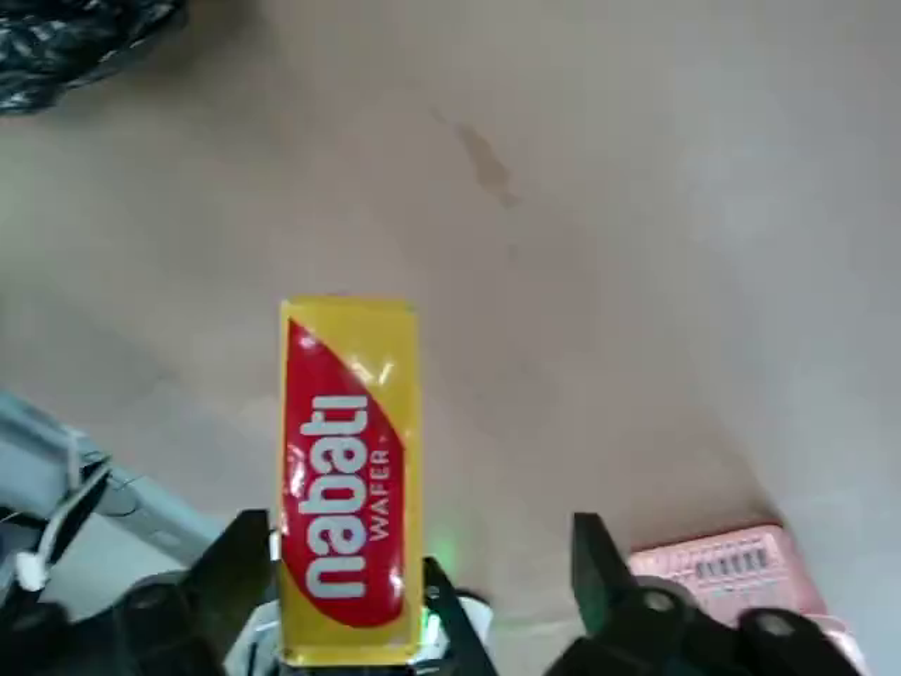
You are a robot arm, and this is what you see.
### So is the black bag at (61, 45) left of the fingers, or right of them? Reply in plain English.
To reach the black bag at (61, 45), the hand has to go left.

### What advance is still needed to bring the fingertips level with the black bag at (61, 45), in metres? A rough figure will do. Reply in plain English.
To be level with the black bag at (61, 45), the gripper must still advance 0.25m.

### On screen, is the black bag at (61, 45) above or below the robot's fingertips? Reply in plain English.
The black bag at (61, 45) appears above the robot's fingertips in the image.

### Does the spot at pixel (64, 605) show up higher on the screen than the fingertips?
No.

